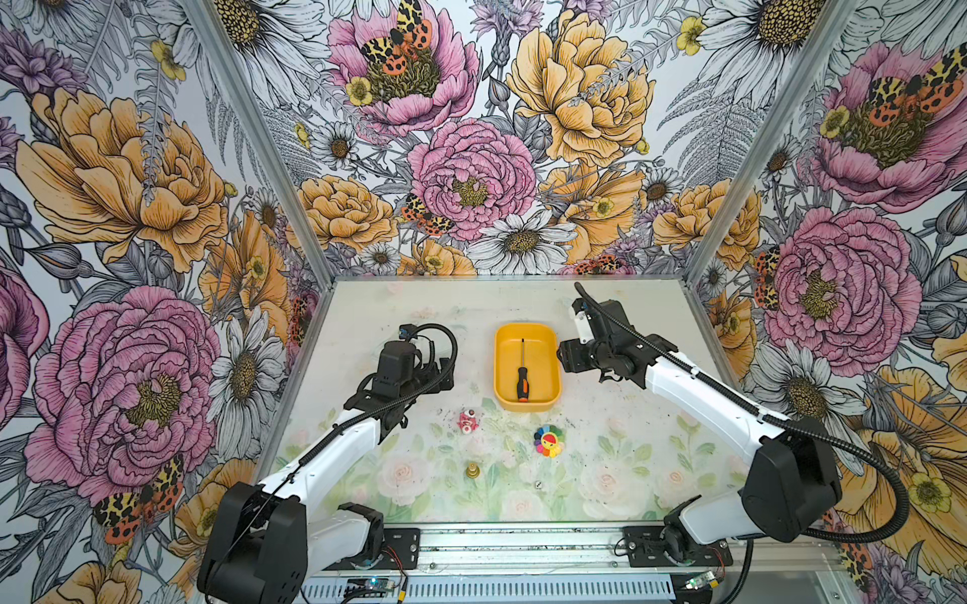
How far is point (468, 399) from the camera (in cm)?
97.3
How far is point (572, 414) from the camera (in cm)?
94.2
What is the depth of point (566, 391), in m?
0.99
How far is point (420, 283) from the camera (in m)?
1.25
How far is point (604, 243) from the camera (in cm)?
118.4
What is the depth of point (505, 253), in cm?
120.8
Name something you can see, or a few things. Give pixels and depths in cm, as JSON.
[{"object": "small pink toy", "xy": [468, 423], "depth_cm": 88.0}, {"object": "multicolour round toy", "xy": [549, 439], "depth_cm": 88.0}]
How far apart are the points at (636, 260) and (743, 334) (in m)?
0.38
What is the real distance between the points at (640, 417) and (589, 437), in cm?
13.9
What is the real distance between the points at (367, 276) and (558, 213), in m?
0.66
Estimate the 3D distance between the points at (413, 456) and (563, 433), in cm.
35.3
